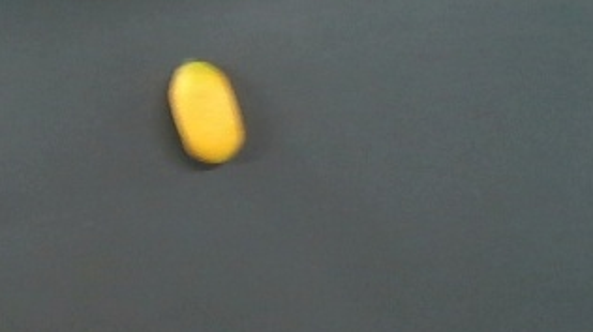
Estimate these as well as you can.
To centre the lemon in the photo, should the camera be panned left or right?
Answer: Left
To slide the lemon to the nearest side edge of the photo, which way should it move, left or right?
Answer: Left
